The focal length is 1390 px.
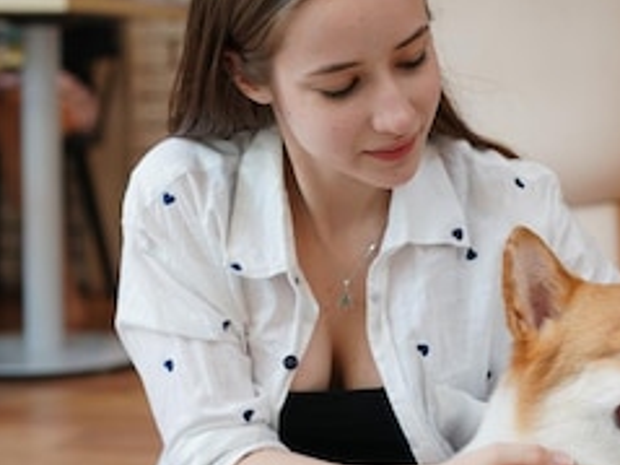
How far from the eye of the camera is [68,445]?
276 centimetres

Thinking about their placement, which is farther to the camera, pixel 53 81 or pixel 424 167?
pixel 53 81

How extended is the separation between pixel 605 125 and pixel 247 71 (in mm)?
1008

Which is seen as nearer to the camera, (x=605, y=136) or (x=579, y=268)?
(x=579, y=268)

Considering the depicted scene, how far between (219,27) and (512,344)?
41cm

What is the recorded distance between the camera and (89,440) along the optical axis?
280cm

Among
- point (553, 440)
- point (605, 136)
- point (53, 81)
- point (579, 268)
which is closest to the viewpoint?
point (553, 440)

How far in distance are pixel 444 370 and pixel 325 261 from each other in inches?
6.6

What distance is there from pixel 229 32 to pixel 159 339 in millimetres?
296

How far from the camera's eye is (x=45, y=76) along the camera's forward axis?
3.54 meters

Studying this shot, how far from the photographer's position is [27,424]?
9.71 feet

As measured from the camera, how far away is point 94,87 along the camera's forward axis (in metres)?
4.82

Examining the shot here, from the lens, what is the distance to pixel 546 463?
117cm

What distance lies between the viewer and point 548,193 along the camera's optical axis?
1445 millimetres

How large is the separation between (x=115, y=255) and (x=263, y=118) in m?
3.45

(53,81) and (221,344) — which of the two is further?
(53,81)

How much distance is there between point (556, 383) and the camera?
1202mm

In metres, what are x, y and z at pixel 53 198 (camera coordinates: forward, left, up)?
(3.58, 0.63, 0.08)

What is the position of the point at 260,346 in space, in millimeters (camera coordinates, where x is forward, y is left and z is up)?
(1381, 47, -112)

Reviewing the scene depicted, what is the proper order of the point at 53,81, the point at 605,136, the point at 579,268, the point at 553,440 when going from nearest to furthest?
the point at 553,440, the point at 579,268, the point at 605,136, the point at 53,81

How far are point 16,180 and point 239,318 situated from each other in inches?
126

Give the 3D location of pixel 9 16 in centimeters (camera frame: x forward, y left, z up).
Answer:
(343, 70, 51)

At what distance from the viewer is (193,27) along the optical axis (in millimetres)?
1380
